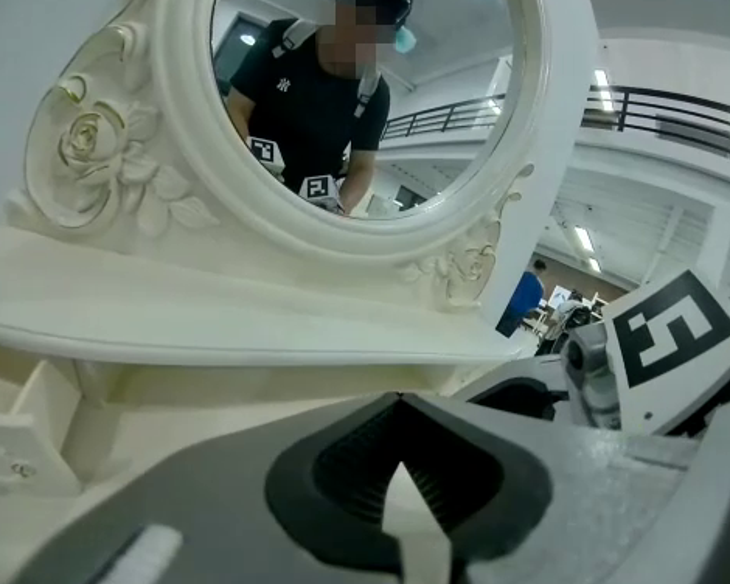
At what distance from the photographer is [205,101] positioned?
0.140 meters

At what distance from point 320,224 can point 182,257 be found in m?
0.142

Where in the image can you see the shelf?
(174,312)

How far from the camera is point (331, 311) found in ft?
0.857

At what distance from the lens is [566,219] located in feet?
9.636

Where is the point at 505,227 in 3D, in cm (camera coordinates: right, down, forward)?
(27.4, -12.6, 40.0)

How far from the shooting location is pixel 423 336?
11.08 inches

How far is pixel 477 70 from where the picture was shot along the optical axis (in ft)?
10.035

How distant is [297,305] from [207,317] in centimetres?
9.3

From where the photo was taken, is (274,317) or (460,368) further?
(460,368)

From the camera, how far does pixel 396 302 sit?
1.155 feet

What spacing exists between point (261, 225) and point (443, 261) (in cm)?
26.2

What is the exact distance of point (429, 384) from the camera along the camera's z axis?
0.342m

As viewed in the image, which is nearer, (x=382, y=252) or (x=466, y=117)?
(x=382, y=252)

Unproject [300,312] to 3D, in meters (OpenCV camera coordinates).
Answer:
(-0.063, 0.021, 0.231)

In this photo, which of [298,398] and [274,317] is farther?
[298,398]

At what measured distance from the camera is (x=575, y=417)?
0.091 metres

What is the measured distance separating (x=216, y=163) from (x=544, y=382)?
0.982 ft
